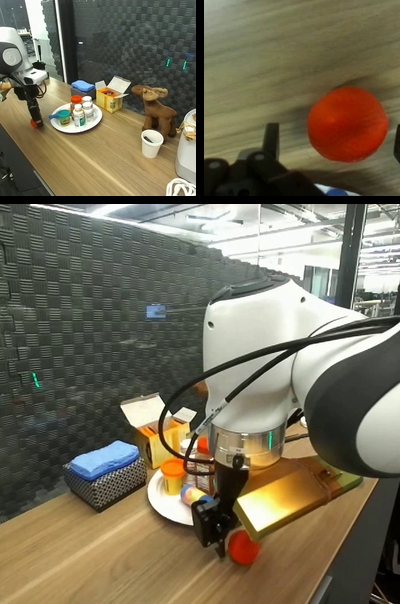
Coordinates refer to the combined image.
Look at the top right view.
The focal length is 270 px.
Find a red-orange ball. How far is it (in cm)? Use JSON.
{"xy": [348, 124], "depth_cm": 13.5}
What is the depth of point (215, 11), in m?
0.160
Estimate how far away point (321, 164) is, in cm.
20.0
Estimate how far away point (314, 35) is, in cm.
16.1
